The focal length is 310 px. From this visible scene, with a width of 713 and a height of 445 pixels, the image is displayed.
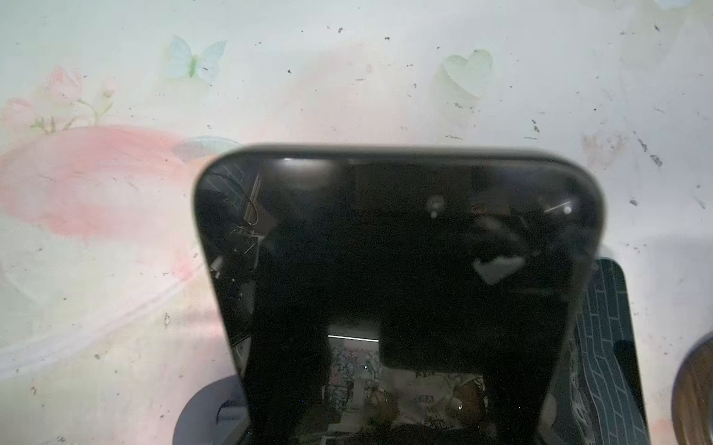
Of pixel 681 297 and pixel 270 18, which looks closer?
pixel 681 297

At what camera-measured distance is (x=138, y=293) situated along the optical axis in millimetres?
213

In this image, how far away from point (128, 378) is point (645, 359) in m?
0.320

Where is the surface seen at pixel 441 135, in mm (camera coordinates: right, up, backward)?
(59, 55, -213)

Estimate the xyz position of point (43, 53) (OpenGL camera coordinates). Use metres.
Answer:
(-0.226, 0.114, -0.257)

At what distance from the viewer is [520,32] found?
221 mm

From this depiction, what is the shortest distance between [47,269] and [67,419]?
0.091 meters

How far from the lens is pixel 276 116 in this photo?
22.8 cm

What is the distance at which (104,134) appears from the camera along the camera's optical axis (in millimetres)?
239

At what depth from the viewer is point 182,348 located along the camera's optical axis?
203 mm

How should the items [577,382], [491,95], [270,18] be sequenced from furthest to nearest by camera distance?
[270,18] > [491,95] > [577,382]

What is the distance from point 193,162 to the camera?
22.8 cm

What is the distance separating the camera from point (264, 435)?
0.073 m

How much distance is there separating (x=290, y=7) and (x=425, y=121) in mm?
130

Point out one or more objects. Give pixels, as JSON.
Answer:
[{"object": "phone", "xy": [394, 193]}]

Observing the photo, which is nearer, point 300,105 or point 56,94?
point 300,105

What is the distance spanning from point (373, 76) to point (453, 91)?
0.186ft

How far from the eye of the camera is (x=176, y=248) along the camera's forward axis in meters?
0.217
